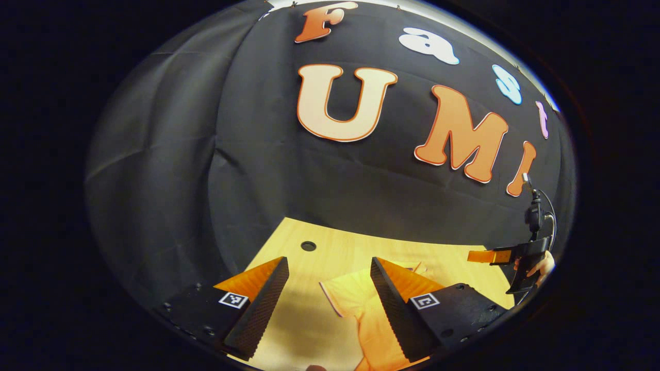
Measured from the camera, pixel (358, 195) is 24.0 inches away.
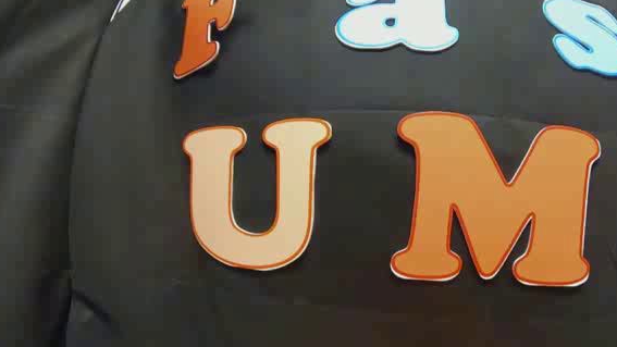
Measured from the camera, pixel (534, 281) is 18.2 inches away.
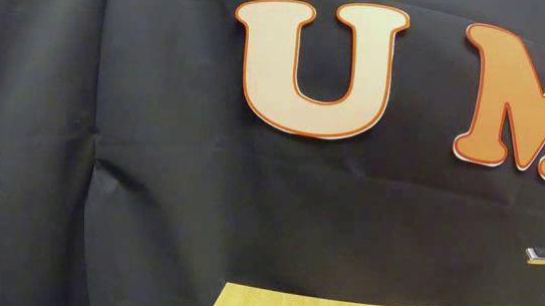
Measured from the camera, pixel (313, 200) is 25.8 inches away.
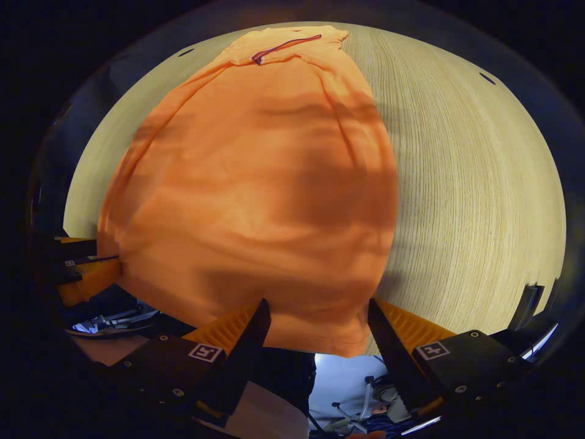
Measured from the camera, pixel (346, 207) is 5.1 inches away.
